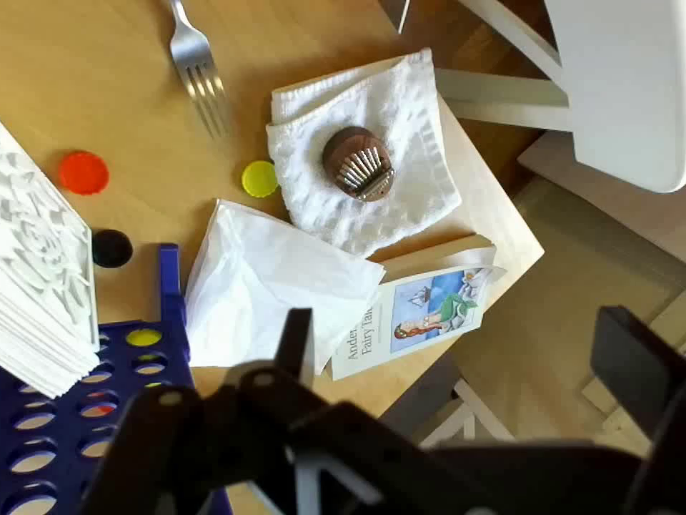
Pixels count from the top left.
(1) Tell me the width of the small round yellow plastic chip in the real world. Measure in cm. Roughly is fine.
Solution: about 3 centimeters
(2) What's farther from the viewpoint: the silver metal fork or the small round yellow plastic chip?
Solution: the small round yellow plastic chip
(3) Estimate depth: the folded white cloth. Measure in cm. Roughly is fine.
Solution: about 43 centimeters
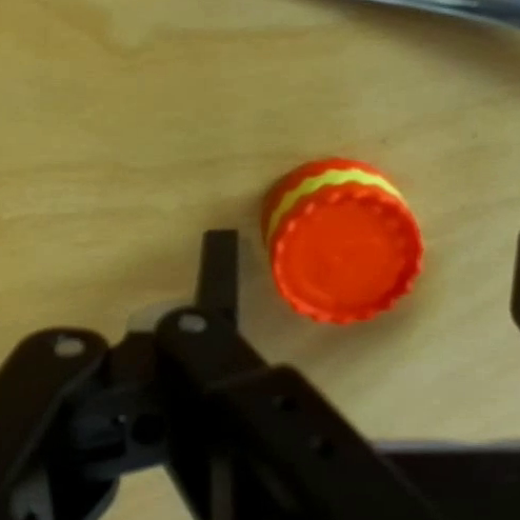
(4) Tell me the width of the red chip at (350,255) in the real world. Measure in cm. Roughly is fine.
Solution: about 3 centimeters
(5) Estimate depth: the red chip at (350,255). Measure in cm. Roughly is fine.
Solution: about 16 centimeters
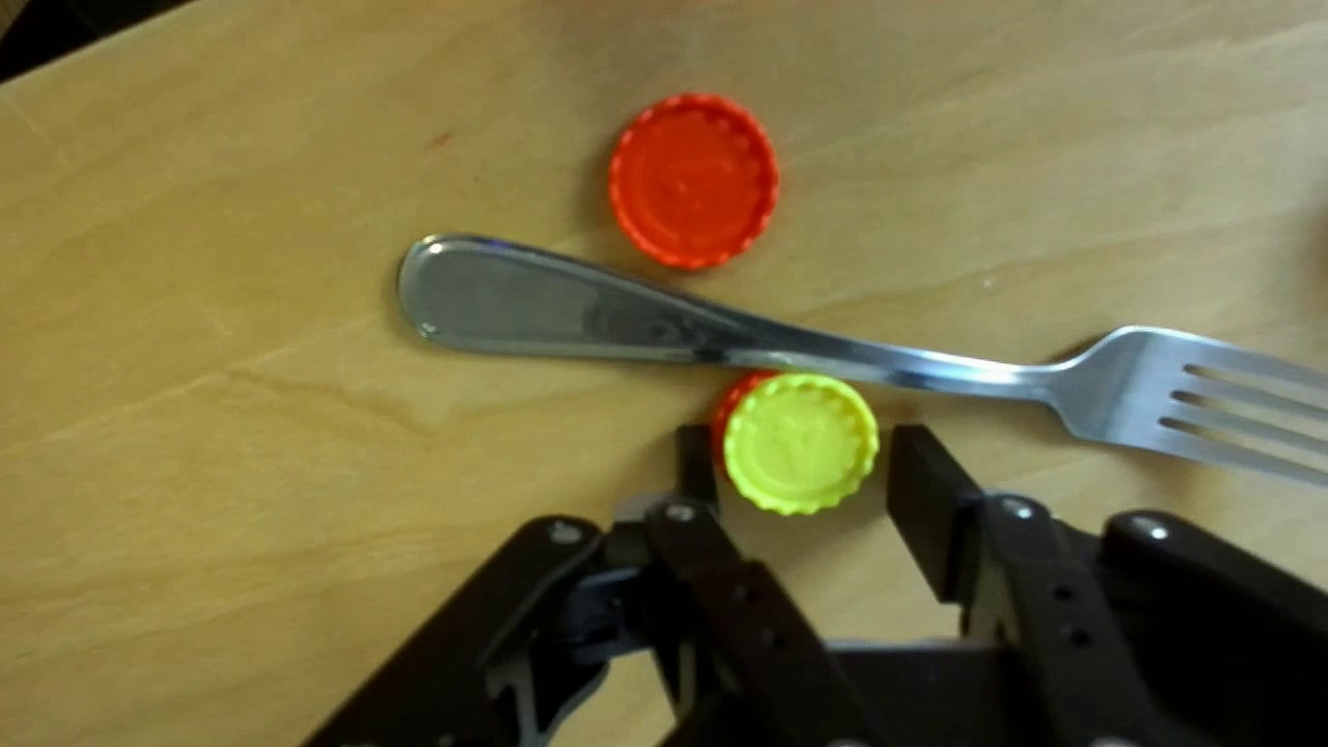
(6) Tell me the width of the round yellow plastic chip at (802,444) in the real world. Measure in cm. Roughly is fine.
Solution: about 4 centimeters
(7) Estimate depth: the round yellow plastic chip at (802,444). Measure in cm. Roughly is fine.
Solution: about 16 centimeters
